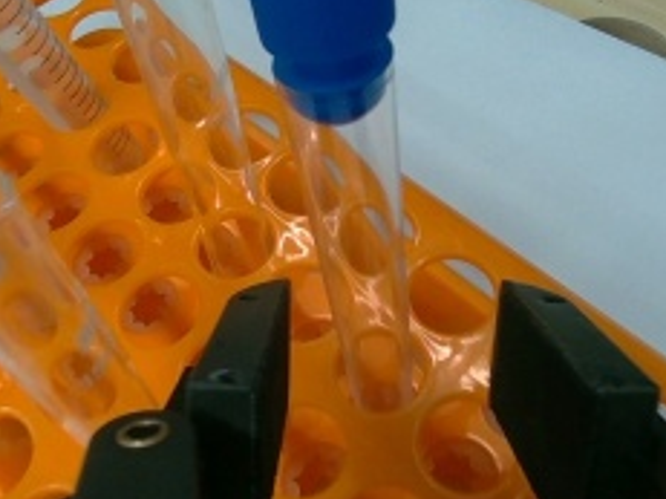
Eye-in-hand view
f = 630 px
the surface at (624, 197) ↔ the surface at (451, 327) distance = 97 mm.
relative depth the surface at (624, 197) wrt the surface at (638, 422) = 129 mm.
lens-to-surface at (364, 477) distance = 114 mm.
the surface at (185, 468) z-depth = 59 mm.
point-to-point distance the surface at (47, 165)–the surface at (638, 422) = 148 mm.
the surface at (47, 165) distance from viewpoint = 162 mm.
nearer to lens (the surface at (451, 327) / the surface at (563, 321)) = The surface at (563, 321).
